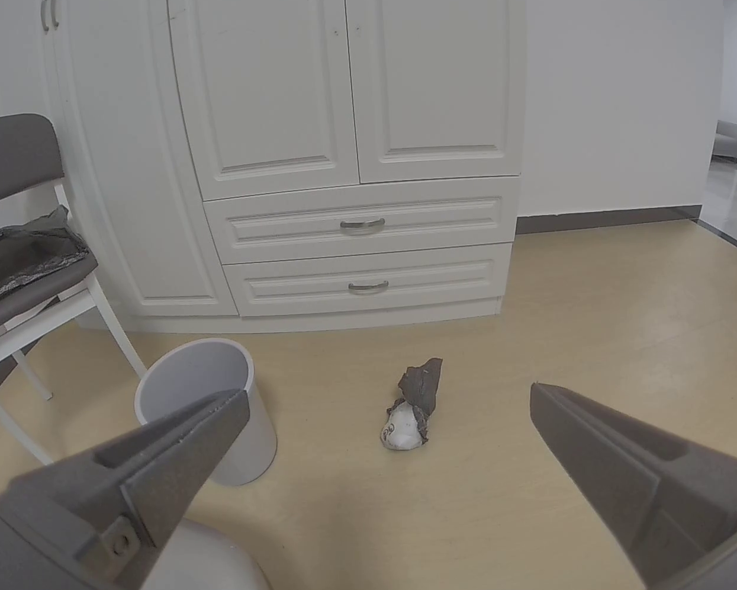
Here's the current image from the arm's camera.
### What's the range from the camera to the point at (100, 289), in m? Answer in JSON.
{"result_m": 0.522}

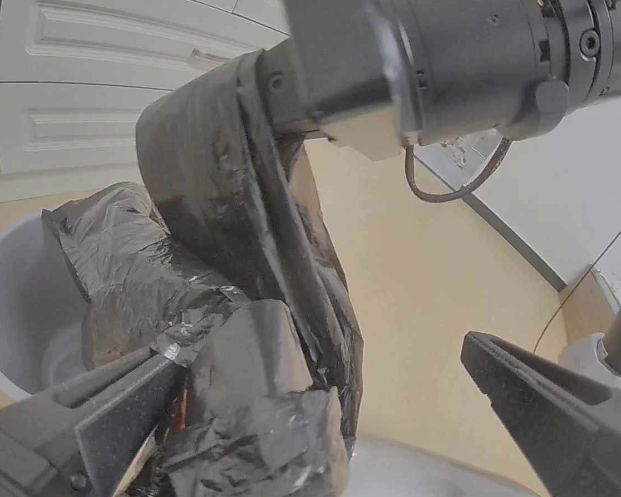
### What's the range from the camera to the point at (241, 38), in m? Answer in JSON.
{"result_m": 0.497}

